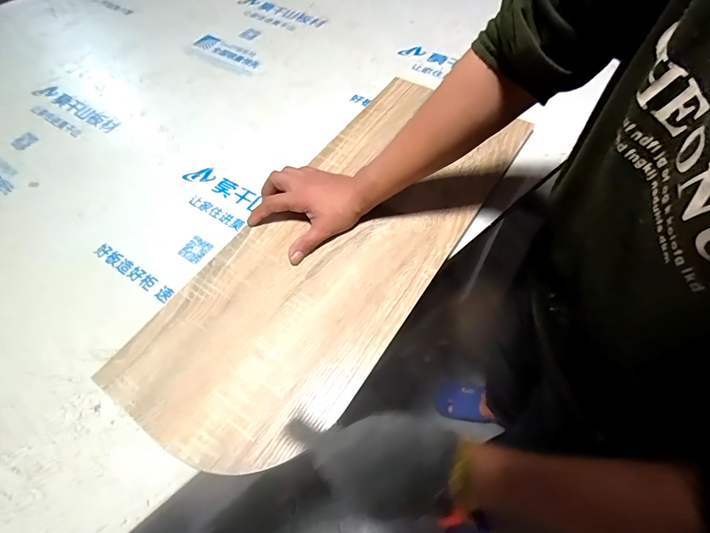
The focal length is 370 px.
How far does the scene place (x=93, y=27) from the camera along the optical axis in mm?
754

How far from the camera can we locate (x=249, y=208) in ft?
1.656

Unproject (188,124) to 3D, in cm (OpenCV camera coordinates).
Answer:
(-26.9, -22.9, 60.4)

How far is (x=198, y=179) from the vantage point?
1.771ft

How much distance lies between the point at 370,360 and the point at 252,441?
13.2cm

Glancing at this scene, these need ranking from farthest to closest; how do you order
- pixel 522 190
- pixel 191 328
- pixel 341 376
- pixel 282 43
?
pixel 282 43 → pixel 522 190 → pixel 191 328 → pixel 341 376

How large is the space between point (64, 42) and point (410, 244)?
32.00 inches

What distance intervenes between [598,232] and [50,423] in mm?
543

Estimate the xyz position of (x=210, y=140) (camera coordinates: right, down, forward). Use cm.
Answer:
(-22.4, -19.4, 57.7)

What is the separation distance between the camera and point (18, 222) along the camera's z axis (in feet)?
1.709

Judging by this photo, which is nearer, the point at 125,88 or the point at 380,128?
the point at 380,128

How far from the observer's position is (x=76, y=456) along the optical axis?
362mm

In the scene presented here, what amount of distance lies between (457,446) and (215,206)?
41.4cm

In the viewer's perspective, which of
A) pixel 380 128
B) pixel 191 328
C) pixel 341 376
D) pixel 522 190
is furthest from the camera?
pixel 380 128

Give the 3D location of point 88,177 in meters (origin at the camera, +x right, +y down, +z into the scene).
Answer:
(-0.397, -0.131, 0.555)

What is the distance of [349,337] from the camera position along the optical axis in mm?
393

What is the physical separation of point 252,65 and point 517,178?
51.2cm

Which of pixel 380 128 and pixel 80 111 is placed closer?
pixel 380 128

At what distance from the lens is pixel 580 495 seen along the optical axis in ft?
0.850

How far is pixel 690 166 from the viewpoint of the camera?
0.631 feet

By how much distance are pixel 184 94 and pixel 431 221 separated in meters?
0.494

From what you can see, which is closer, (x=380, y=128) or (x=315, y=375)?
(x=315, y=375)

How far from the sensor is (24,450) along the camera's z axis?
36.7 centimetres
